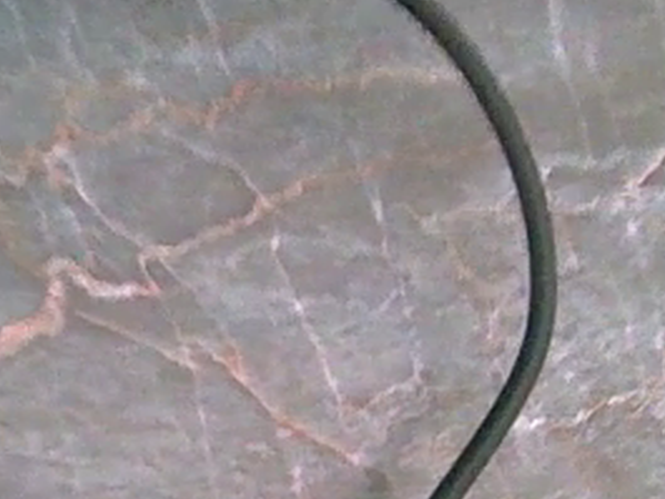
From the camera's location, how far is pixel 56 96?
12.5 cm

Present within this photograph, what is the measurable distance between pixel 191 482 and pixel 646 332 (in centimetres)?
7.4

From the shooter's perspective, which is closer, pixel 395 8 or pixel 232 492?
pixel 232 492

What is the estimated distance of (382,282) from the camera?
5.45 inches

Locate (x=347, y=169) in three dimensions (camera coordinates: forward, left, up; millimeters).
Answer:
(141, -2, 11)

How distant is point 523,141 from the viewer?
6.13 inches

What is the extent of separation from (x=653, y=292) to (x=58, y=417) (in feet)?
0.301

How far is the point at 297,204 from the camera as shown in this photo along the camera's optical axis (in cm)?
13.6

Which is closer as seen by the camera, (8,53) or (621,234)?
(8,53)

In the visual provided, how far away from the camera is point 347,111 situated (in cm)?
14.4

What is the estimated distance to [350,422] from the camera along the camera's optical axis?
13.0cm

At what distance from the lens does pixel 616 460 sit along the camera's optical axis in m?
0.146

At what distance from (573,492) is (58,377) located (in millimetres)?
73

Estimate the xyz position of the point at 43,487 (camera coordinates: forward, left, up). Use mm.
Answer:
(110, 33, -28)

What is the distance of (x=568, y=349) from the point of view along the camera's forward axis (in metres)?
0.148

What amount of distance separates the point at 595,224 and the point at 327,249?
4.4cm

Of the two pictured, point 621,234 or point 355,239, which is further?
point 621,234

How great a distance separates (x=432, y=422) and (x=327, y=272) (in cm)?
2.5

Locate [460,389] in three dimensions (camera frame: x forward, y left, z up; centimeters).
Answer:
(13.9, -1.7, -1.9)

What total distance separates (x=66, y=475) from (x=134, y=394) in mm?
13

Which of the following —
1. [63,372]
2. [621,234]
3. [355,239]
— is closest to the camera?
[63,372]

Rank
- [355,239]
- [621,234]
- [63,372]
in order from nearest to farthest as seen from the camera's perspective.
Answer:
[63,372], [355,239], [621,234]

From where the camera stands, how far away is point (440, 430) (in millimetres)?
136
